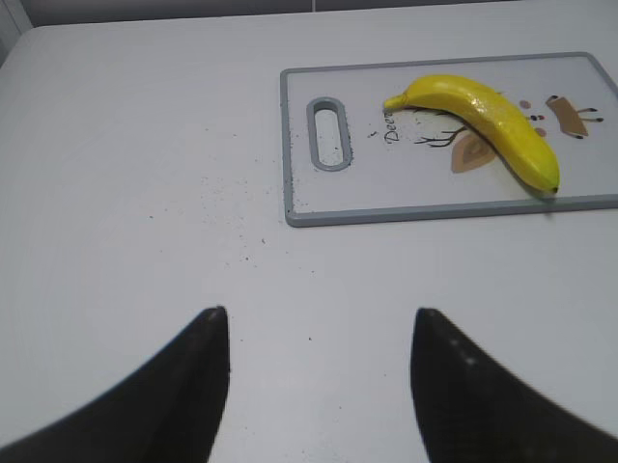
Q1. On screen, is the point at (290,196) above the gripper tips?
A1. yes

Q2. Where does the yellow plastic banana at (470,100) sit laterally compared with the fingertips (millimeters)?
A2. 152 to the right

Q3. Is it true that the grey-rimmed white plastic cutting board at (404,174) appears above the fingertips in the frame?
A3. yes

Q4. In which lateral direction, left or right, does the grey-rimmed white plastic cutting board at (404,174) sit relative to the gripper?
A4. right

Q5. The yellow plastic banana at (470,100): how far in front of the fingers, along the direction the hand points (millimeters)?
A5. 378

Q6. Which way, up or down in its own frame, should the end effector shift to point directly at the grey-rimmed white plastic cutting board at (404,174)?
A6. down

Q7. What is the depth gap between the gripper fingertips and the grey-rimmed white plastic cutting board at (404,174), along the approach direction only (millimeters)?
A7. 340

